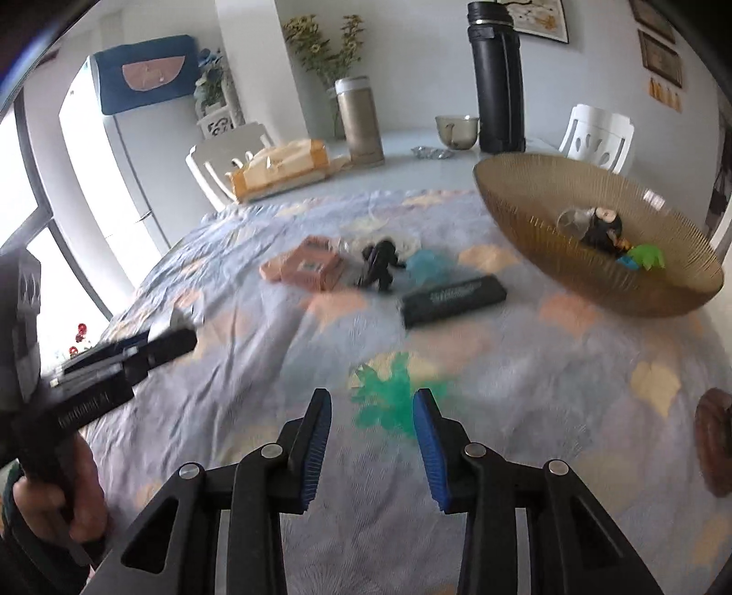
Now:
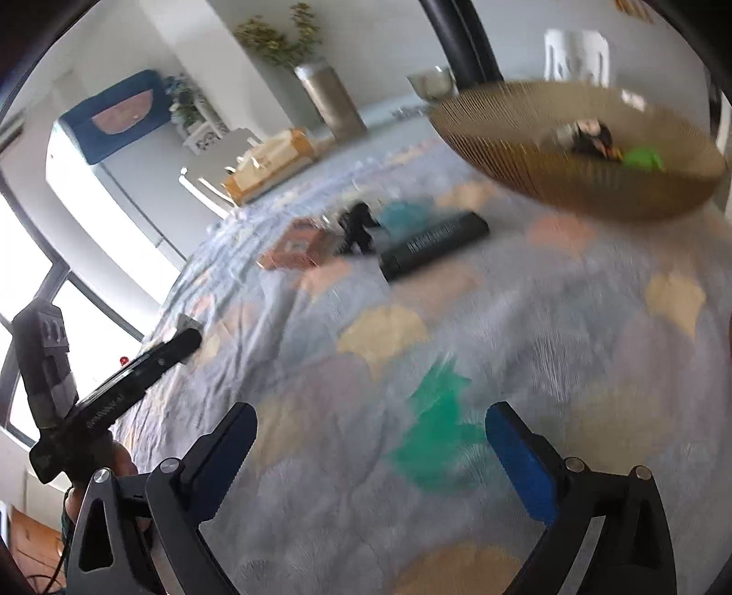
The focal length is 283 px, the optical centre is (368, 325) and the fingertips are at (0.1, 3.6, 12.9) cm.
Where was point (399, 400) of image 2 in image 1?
[413, 447]
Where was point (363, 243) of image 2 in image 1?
[385, 282]
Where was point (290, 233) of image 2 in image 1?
[304, 250]
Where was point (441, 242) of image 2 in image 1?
[462, 300]
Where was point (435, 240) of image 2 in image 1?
[457, 297]
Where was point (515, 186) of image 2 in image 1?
[534, 259]
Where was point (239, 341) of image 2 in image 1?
[230, 351]
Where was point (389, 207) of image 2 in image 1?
[416, 252]
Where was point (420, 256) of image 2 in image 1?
[441, 309]
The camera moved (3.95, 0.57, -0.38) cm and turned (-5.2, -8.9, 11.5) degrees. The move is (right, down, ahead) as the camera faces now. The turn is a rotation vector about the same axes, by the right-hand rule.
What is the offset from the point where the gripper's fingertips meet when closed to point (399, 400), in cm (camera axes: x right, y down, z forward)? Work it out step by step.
Match in image 1: (413, 447)
Lens distortion: small
Corrected for the turn = (413, 447) rotated by (5.2, 8.9, -11.5) degrees = (479, 407)
Shift in x = 479 - 399 = 80 px
Pixels from centre = 479 - 368 = 111 px
Depth = (focal length * move right - pixels from centre * move ahead) / shift = (283 * 3.95 - 111 * (-0.38)) / 80 = (1117.85 - (-42.18)) / 80 = 1160.03 / 80 = 14.5 cm
Right of the camera ≈ 1.6 cm
Down from the camera ≈ 4.0 cm
From the fingertips = (right, down, depth) - fingertips = (1.6, 4.0, 14.5) - (0.1, 3.6, 12.9) = (1.5, 0.4, 1.6) cm
Between the fingers? maybe
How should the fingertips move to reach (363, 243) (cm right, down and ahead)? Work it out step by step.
Match in image 1: (385, 282)
Lens distortion: small
Corrected for the turn = (385, 282) rotated by (5.2, 8.9, -11.5) degrees = (418, 247)
Shift in x = 418 - 363 = 55 px
Pixels from centre = 418 - 368 = 50 px
Depth = (focal length * move right - pixels from centre * move ahead) / shift = (283 * 3.95 - 50 * (-0.38)) / 55 = (1117.85 - (-19)) / 55 = 1136.85 / 55 = 20.7 cm
Right of the camera ≈ -0.4 cm
Down from the camera ≈ -6.2 cm
From the fingertips = (right, down, depth) - fingertips = (-0.4, -6.2, 20.7) - (0.1, 3.6, 12.9) = (-0.5, -9.8, 7.8) cm
Between the fingers? no
